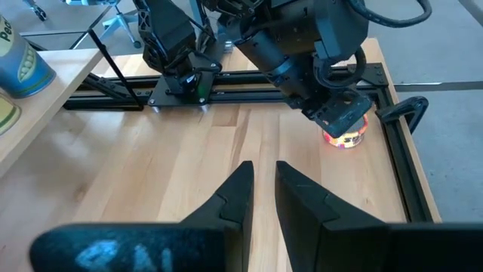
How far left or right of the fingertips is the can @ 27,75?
About 0.310 m to the left, I think.

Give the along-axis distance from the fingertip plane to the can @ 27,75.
Approx. 0.247 m.

